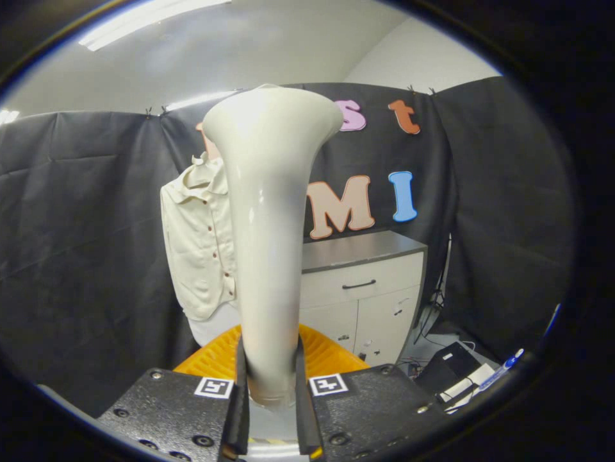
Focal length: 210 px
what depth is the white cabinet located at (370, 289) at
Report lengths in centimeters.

65.1

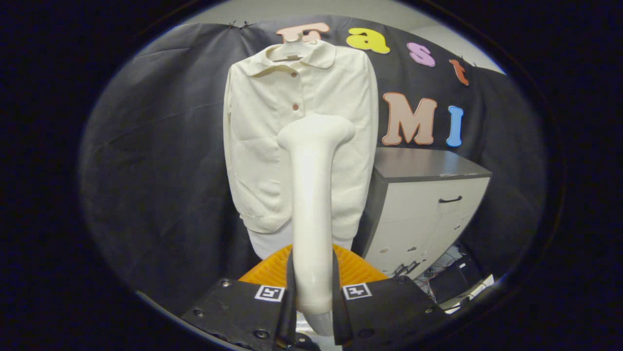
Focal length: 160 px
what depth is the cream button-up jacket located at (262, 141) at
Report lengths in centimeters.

36.4

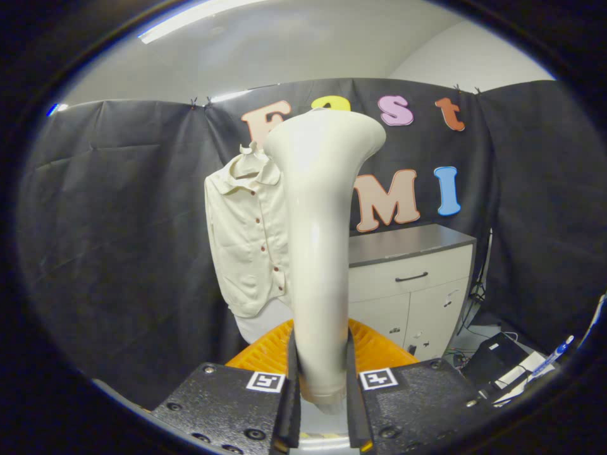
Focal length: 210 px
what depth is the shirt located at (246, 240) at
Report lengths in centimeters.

67.6

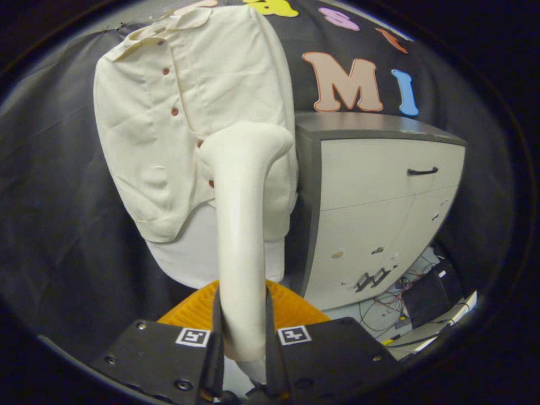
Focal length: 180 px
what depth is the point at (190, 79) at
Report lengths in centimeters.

21.7

